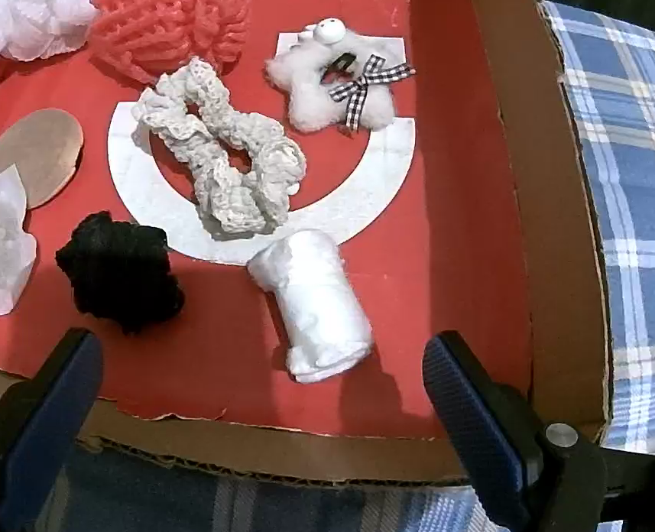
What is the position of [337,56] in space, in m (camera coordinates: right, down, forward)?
(0.006, -0.094, 0.199)

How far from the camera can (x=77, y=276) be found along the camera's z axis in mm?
140

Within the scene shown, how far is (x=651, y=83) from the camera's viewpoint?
22.1 cm

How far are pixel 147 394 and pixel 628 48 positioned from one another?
0.322 m

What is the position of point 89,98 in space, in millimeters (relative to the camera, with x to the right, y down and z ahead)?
(-116, -81, 199)

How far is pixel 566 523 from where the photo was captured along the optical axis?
0.186 ft

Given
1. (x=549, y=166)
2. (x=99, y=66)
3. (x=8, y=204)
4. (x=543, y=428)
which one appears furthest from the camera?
(x=99, y=66)

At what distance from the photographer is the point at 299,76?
19.3 centimetres

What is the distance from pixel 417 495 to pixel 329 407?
0.043m

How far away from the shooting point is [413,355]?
0.521 ft

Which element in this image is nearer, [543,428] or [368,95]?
[543,428]

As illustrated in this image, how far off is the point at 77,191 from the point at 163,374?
0.090 m

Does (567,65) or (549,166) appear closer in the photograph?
(549,166)

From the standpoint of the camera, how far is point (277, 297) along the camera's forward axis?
154mm

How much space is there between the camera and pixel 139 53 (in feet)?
0.584

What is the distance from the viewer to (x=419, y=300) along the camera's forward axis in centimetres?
16.7

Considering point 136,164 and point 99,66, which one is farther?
point 99,66

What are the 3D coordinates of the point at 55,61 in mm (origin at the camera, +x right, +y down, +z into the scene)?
(-149, -111, 211)

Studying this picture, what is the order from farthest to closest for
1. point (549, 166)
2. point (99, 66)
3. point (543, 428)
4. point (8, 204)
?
point (99, 66), point (8, 204), point (549, 166), point (543, 428)

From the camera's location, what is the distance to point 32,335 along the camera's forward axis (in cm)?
15.3

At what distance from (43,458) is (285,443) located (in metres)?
0.075

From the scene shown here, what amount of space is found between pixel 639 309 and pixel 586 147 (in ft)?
0.268

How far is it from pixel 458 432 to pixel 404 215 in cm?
10.2
